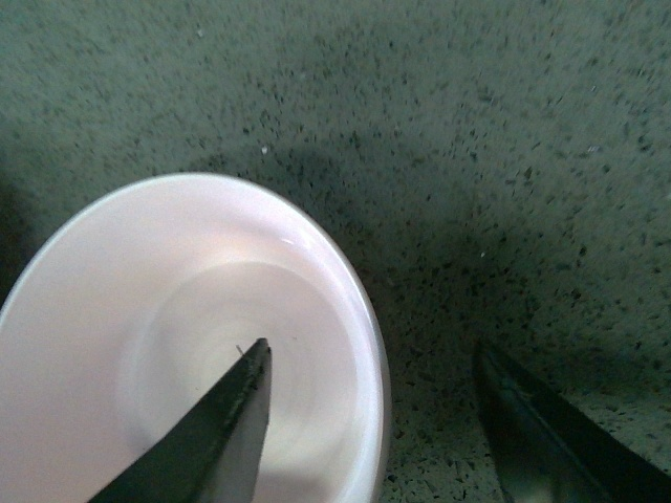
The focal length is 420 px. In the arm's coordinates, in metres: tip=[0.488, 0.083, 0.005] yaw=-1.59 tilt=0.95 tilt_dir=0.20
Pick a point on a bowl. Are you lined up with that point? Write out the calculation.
Bowl: at (158, 347)
Where the gripper would land if lowered straight down: (368, 350)
Error right in the image: about -0.083 m
Error up in the image: about 0.008 m
Image right, in the arm's axes = (cos(yaw), sin(yaw)) = (cos(-1.59), sin(-1.59)) = (-0.019, -1.000)
Image up, in the arm's axes = (-sin(yaw), cos(yaw)) = (1.000, -0.019)
Move = error right * image right + error up * image up = -0.083 * (-0.019, -1.000) + 0.008 * (1.000, -0.019) = (0.010, 0.083) m
Target = tip + move = (0.488, 0.083) + (0.010, 0.083) = (0.498, 0.166) m
Length of the move = sqrt(0.010^2 + 0.083^2) = 0.084 m
Lined up (within 0.02 m)? 0.084 >= 0.02, so no
